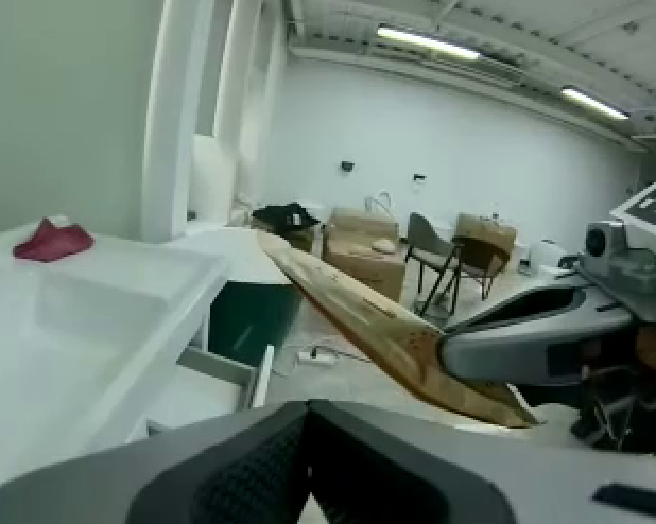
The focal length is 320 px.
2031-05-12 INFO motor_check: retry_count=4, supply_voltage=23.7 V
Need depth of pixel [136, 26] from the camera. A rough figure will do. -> ~1.0 m
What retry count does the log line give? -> The log line gives a retry count of 4.
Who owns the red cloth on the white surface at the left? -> The photo can't tell me who owns the cloth.
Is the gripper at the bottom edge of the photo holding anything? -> No, I can't see anything held between its dark jaws.
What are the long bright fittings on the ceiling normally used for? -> They are normally used to light the room.
